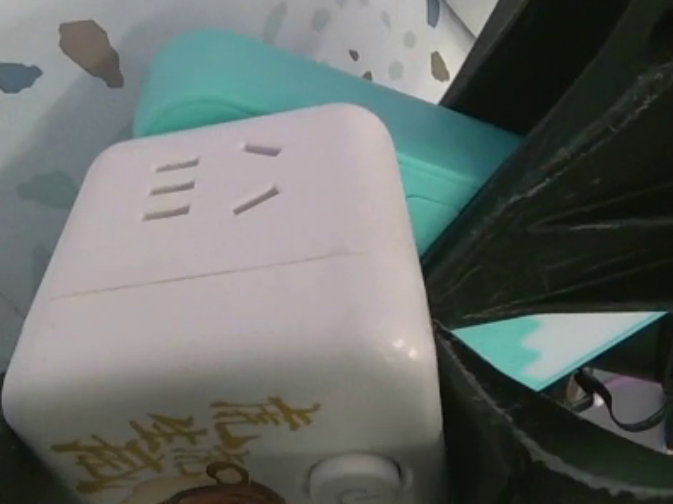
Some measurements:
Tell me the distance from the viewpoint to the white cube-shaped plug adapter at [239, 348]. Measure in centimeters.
7.8 centimeters

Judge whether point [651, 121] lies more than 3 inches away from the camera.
yes

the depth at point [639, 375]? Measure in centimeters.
42.1 centimeters

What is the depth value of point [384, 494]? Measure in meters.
0.093 meters

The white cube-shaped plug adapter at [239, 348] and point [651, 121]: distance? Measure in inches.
3.3 inches

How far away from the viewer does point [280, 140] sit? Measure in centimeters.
10.9 centimeters

